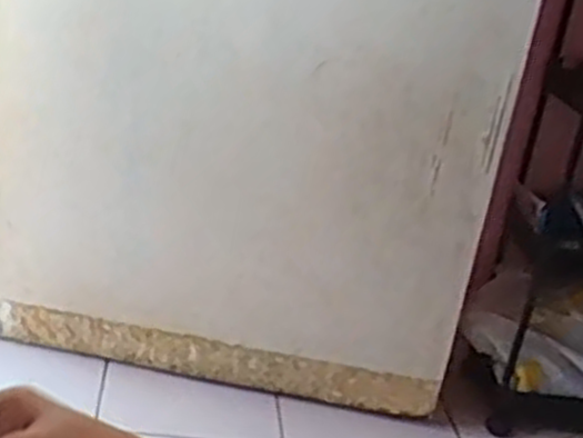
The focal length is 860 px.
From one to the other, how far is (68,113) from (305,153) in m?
0.403

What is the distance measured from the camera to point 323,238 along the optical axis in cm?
140.6

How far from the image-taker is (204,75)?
133.2 centimetres

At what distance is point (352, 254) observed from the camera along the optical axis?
1.414 m

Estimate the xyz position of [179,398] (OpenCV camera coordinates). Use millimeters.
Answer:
(-201, 324, 1525)

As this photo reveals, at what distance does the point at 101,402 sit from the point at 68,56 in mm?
615

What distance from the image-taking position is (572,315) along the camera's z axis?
5.346 feet

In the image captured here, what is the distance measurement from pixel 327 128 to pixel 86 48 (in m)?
0.404

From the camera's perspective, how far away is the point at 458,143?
1397 millimetres

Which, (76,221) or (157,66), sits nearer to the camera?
(157,66)

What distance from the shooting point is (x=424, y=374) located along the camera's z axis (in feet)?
4.982

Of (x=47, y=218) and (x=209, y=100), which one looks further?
(x=47, y=218)

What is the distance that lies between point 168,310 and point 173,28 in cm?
50.7

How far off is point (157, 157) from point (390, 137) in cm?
37.1

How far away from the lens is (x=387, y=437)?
1.507m

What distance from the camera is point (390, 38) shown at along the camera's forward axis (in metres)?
1.316

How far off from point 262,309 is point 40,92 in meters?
0.529

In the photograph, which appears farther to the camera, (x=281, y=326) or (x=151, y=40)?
(x=281, y=326)

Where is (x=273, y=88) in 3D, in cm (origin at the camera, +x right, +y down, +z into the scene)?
(-2.9, -20.0, 133.8)

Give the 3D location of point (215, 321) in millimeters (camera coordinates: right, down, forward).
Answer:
(-134, 182, 1515)

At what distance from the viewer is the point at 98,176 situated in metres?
1.443
